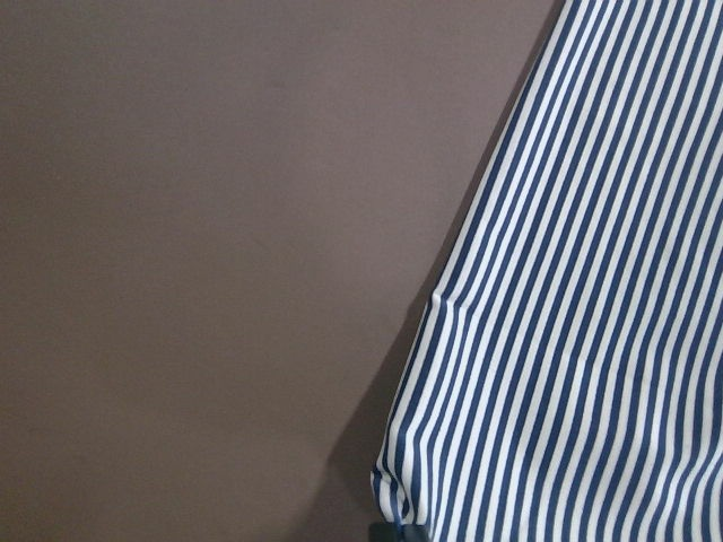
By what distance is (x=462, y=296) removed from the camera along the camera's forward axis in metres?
0.209

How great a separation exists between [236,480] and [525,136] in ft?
0.588

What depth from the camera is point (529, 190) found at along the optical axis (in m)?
0.215

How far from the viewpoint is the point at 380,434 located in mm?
204

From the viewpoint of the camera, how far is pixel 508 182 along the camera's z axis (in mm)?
215

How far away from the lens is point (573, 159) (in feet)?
0.710

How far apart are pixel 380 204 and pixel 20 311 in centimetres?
14.9

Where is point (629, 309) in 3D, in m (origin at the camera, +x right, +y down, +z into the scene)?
(0.107, 0.014, 0.211)

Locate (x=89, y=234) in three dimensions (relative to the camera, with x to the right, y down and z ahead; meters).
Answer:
(-0.109, -0.016, 0.211)

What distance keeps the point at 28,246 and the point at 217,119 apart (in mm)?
91

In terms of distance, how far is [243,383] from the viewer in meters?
0.205

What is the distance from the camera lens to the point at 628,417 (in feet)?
0.670

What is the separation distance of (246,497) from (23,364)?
4.01 inches

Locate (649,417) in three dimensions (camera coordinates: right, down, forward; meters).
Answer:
(0.112, 0.056, 0.205)

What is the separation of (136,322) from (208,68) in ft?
0.357

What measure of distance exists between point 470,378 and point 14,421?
0.178m

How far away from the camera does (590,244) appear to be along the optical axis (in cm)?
21.3

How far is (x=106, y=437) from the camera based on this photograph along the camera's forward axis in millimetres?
202
